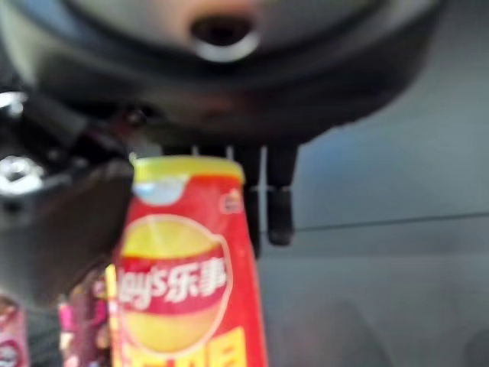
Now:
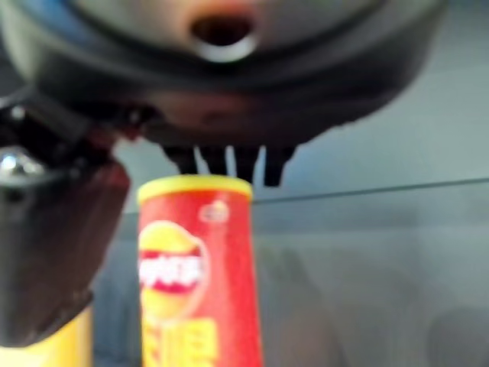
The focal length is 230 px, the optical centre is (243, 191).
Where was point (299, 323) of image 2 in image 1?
[353, 333]
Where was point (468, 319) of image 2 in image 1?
out of view
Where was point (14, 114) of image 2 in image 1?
on the gripper
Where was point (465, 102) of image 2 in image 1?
out of view
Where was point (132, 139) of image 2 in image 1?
on the gripper
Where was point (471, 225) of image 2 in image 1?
out of view
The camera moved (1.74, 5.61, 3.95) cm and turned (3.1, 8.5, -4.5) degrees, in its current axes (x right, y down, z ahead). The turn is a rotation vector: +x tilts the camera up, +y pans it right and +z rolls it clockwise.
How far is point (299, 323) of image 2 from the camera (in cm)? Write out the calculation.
Same point in image 1: (353, 333)
Lens distortion: small
With the camera's turn undone = (353, 333) rotated by (-3.1, -8.5, 4.5) degrees = (305, 349)
Disparity in y = 349 - 323 = 26 px
Pixels from centre = 349 - 191 = 158 px
Depth = (focal length * move down - pixels from centre * move ahead) / disparity = (230 * 5.61 - 158 * 3.95) / 26 = (1290.3 - 624.1) / 26 = 666.2 / 26 = 25.6 cm
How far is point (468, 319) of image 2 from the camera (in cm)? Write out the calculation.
Same point in image 1: out of view, so can't triangulate
Estimated depth: about 20.1 cm
